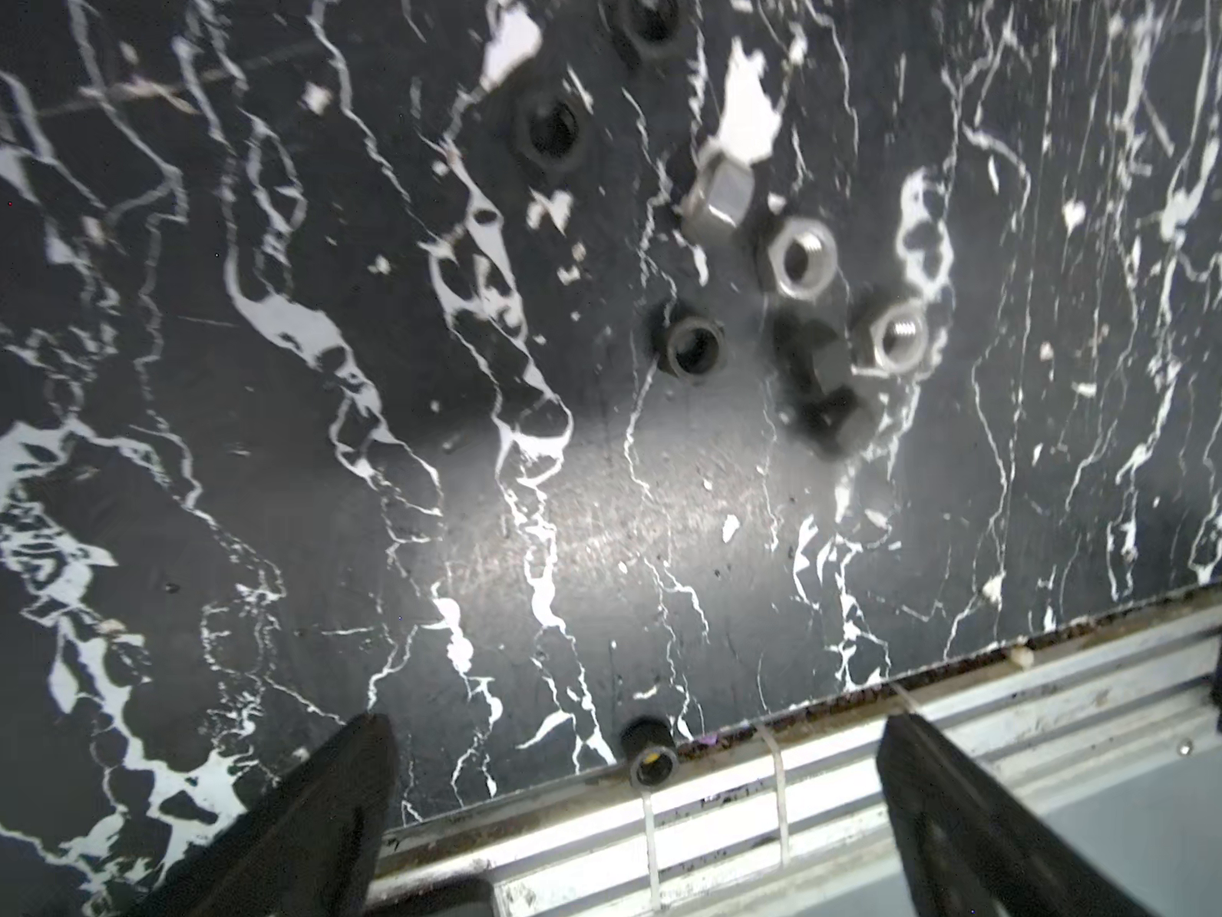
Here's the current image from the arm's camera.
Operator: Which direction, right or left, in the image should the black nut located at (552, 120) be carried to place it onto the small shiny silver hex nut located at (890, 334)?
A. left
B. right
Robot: B
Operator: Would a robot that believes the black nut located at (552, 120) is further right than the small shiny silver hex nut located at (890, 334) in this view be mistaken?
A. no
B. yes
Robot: B
